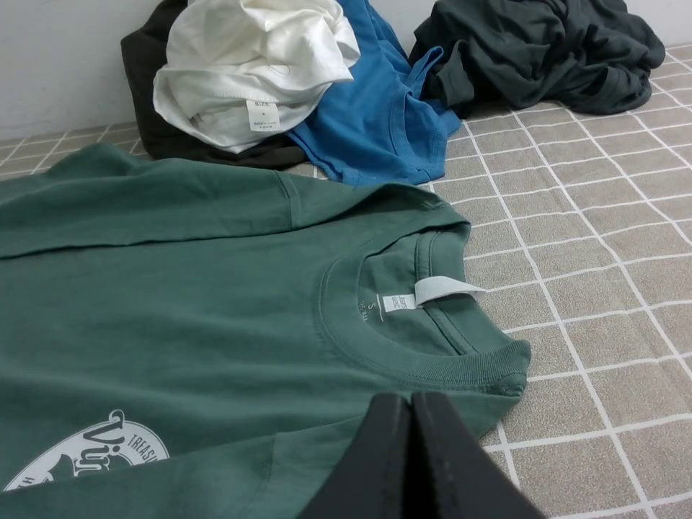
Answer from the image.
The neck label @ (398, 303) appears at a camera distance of 16.2in.
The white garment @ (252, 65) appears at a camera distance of 24.2in.
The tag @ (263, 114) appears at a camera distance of 23.7in.
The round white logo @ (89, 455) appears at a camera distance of 13.5in.
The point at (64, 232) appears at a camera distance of 21.2in.
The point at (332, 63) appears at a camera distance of 23.6in.
